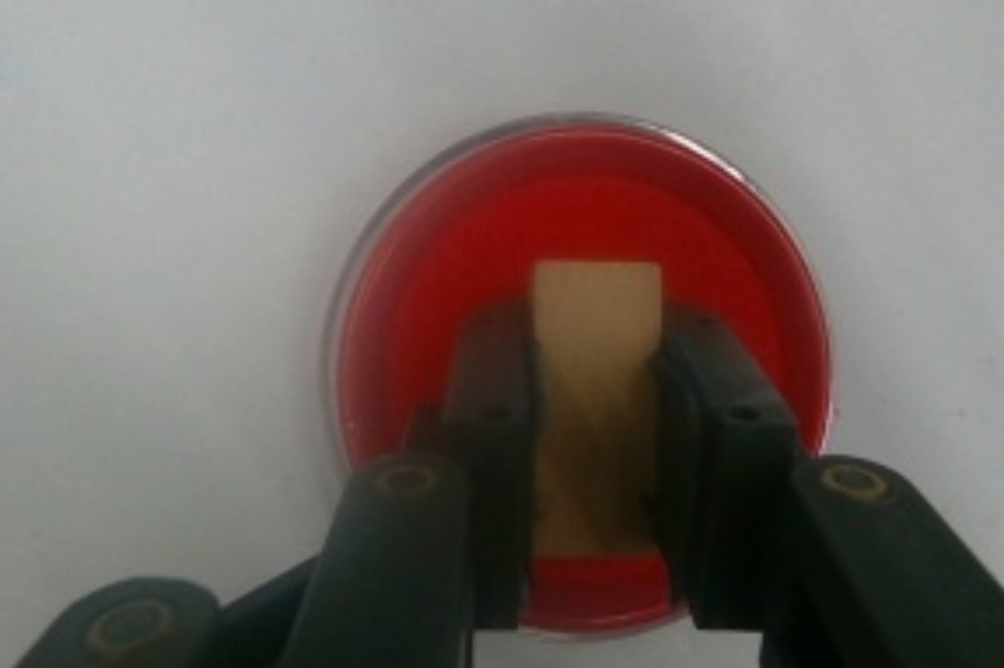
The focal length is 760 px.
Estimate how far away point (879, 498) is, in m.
0.07
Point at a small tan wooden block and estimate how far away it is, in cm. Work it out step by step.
Location: (592, 299)
Opposite edges: (596, 264), (596, 554)
Span in pixels = 554 - 264 = 290 px
Actual span ≈ 3.6 cm
Depth = focal length * actual span / span in pixels = 760 * 3.6 / 290 = 9.4 cm
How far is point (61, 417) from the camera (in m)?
0.12
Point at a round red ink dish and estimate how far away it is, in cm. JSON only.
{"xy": [578, 187], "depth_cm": 11.7}
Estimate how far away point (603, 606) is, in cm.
11.0
